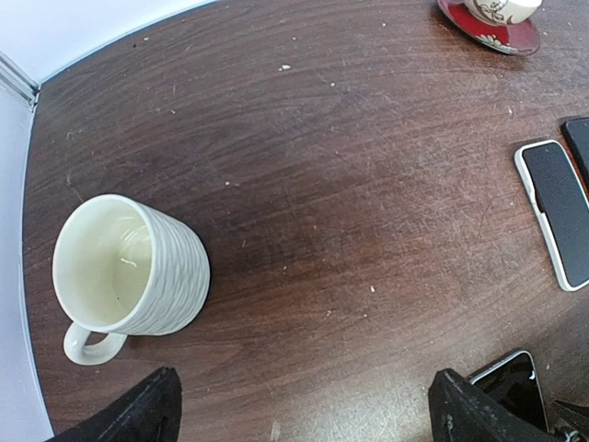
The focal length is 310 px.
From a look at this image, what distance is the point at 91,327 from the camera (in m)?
0.16

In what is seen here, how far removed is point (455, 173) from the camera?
25.8 cm

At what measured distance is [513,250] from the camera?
0.24 m

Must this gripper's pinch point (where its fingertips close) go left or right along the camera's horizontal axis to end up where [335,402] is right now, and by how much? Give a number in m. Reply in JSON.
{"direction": "right", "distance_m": 0.024}

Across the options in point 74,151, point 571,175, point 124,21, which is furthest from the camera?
point 124,21

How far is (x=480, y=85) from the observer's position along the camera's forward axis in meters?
0.28

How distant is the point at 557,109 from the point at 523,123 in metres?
0.08

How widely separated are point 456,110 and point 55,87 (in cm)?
53.7

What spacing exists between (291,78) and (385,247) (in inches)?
7.55

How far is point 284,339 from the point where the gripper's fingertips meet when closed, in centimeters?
14.4

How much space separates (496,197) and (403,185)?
0.09 meters

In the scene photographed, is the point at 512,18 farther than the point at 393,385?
Yes

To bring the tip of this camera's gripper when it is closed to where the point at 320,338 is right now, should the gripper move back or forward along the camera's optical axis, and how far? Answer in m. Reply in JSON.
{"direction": "forward", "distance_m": 0.138}

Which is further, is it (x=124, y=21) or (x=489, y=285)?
(x=124, y=21)

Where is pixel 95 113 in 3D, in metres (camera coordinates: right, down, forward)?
(-0.253, -0.142, 0.302)

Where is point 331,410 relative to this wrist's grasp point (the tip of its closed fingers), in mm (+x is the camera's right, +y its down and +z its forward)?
(22, 89, 123)

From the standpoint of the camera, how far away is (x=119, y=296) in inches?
9.38

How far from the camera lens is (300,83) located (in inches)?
11.41

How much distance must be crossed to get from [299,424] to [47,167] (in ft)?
1.31

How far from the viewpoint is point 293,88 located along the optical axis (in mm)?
289

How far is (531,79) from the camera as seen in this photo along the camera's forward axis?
28.5 cm

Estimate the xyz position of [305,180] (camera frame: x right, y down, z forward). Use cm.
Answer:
(0.2, -4.2, 26.3)

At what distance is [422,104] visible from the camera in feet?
0.91

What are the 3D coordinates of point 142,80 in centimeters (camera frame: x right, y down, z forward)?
(-19.2, -17.9, 30.8)

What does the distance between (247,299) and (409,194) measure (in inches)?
6.36

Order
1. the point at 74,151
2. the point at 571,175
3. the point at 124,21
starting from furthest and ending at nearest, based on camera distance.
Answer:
the point at 124,21
the point at 74,151
the point at 571,175
